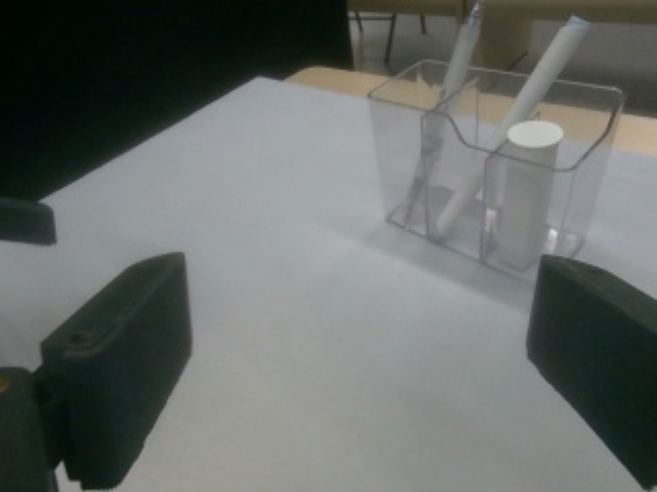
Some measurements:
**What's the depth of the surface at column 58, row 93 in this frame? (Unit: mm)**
Somewhere near 1027 millimeters.

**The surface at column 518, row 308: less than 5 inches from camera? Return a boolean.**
False

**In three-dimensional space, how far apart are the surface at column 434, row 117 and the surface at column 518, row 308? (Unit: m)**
Approximately 0.122 meters.

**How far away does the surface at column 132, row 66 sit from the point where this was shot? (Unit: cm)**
Maybe 113.6 centimeters.

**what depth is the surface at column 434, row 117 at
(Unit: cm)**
Depth: 24.9 centimeters.

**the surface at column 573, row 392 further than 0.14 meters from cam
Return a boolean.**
False

